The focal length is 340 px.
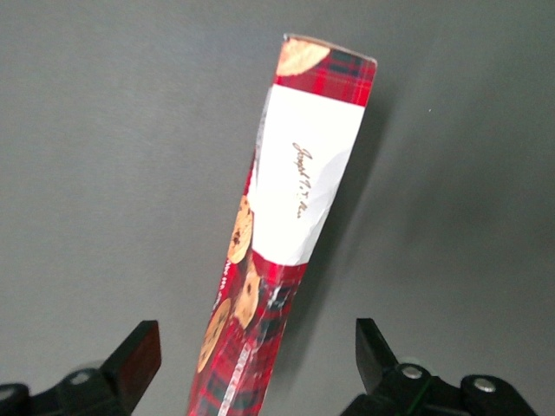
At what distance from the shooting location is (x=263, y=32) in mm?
206

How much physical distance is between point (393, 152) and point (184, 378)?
0.238m

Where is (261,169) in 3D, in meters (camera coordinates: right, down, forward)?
(-0.007, -0.017, 0.136)

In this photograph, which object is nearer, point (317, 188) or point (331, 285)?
point (317, 188)

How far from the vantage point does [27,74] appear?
0.214 meters

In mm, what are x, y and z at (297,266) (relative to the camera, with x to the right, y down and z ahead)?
(7, 23, 141)

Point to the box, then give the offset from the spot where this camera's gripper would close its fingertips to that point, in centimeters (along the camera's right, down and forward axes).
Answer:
(295, 209), offset (1.8, -5.4, -3.1)

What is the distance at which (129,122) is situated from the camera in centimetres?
22.1

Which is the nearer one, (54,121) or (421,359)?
(54,121)

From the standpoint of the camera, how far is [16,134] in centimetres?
22.4

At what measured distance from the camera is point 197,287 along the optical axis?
25.1 centimetres

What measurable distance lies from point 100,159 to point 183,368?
0.173 meters

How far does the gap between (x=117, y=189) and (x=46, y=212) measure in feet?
0.184

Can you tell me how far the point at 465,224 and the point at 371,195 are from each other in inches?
2.79

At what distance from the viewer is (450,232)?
9.36 inches

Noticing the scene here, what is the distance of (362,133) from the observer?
0.723 feet

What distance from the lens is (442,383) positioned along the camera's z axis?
0.105 meters

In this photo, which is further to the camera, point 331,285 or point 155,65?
point 331,285
